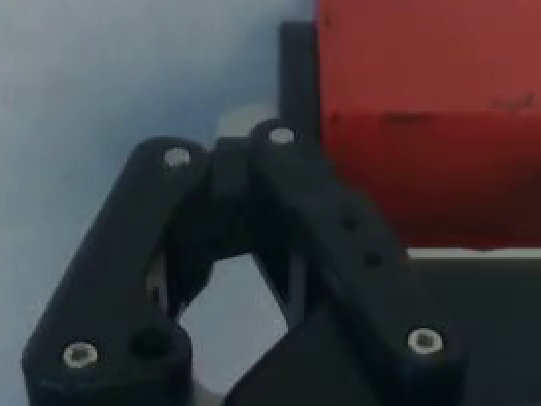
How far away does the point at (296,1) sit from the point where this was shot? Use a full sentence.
The estimated depth of the point at (296,1) from the camera is 25.6 cm.
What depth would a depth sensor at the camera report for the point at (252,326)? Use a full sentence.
The point at (252,326) lies at roughly 31.9 cm from the camera.
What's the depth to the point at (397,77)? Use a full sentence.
From where the picture was taken, the point at (397,77) is about 22.0 cm away.
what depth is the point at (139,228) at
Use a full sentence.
The point at (139,228) appears at a camera distance of 17.9 cm.
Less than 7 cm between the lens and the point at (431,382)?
no
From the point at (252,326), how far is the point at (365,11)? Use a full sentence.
The distance of the point at (252,326) from the point at (365,11) is about 10.6 cm.
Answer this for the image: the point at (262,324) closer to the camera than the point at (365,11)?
no
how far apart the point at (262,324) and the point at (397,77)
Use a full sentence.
The distance separating the point at (262,324) and the point at (397,77) is roughly 11.5 cm.
